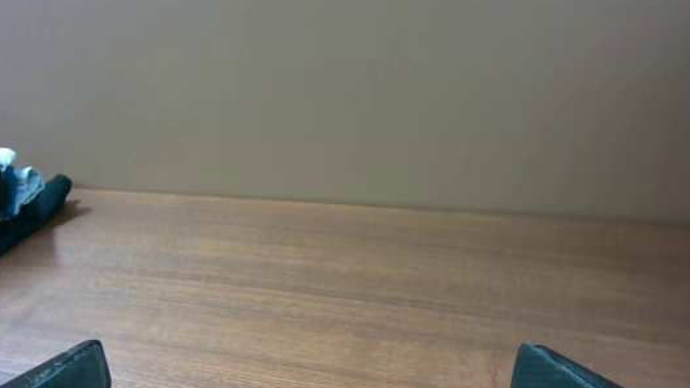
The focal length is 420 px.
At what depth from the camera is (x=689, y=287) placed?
1.489 feet

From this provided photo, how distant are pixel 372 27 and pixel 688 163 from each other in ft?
1.408

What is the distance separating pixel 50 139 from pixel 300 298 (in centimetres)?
54.9

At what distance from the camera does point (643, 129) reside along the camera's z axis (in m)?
0.541

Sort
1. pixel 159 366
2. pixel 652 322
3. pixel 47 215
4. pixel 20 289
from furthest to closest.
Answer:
pixel 47 215, pixel 20 289, pixel 652 322, pixel 159 366

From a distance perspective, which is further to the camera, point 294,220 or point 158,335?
point 294,220

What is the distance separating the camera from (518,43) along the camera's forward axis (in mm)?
519

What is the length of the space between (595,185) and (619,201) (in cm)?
4.0

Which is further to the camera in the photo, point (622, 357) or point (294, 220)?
point (294, 220)

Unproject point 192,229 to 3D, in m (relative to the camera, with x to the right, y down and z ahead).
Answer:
(-0.210, 0.049, 0.565)

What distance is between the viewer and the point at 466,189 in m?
0.608

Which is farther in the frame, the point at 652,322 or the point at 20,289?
the point at 20,289

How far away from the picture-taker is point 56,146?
0.680 metres

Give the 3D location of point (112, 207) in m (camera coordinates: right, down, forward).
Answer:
(-0.362, 0.021, 0.634)

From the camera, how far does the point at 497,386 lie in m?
0.327

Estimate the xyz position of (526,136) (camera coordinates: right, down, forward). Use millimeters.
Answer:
(235, -75, 565)

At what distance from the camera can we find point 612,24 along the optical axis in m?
0.496

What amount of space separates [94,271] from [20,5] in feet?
1.372

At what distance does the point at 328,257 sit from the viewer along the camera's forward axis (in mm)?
501

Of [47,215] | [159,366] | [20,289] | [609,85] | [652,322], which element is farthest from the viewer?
[47,215]

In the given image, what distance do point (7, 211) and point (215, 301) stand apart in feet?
1.076

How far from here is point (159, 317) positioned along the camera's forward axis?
0.395 meters

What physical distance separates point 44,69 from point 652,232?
0.892 metres
